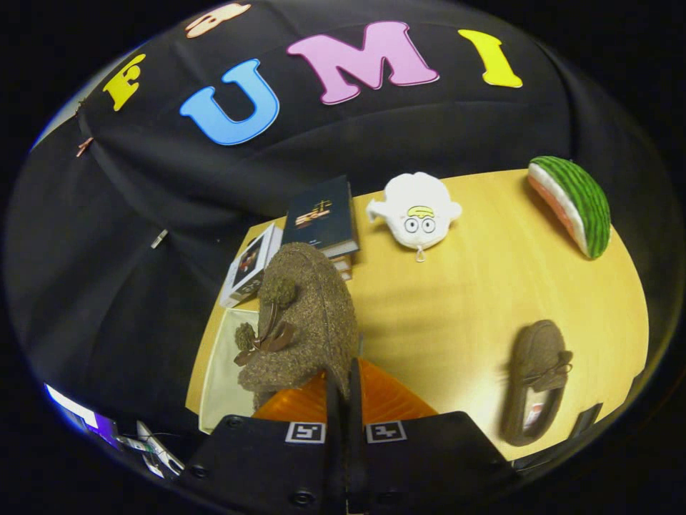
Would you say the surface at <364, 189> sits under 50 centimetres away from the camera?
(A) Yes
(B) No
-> B
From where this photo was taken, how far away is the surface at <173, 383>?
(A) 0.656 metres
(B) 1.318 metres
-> A
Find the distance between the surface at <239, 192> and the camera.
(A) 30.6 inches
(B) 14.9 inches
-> A
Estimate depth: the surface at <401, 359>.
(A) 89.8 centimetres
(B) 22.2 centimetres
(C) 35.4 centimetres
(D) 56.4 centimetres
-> C
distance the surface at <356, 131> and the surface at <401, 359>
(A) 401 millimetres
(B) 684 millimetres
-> B
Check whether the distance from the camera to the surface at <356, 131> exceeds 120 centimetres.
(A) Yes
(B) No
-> B
